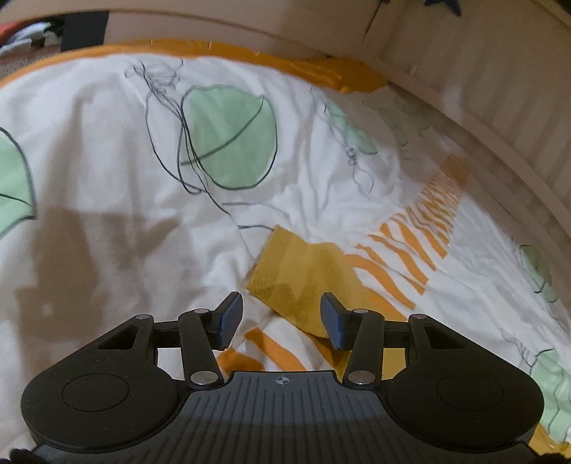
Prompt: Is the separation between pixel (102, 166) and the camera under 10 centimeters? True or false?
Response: false

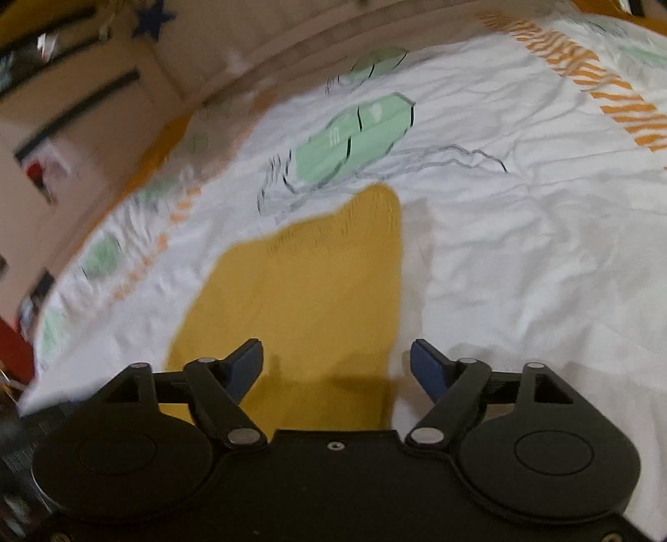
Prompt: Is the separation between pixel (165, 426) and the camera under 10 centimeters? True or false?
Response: true

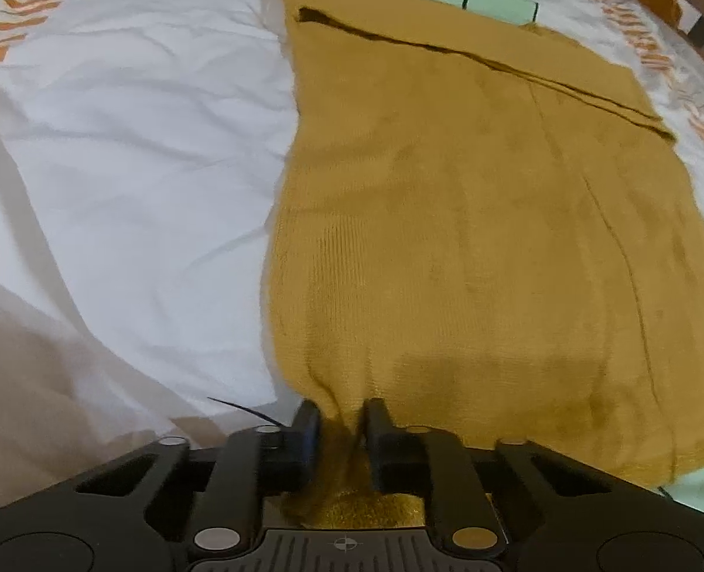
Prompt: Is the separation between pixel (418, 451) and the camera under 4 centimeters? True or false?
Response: false

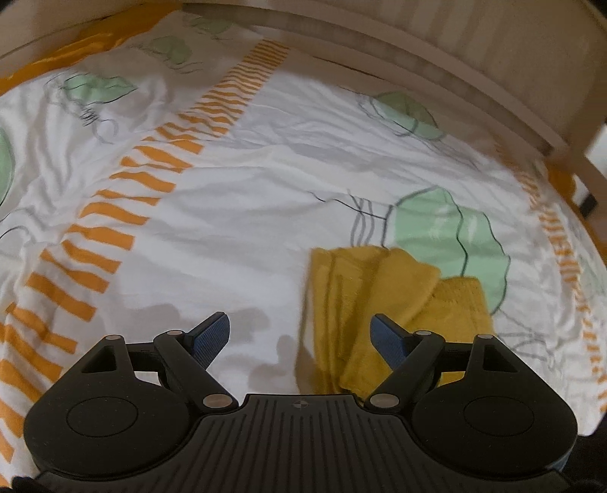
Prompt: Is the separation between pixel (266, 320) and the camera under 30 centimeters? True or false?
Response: true

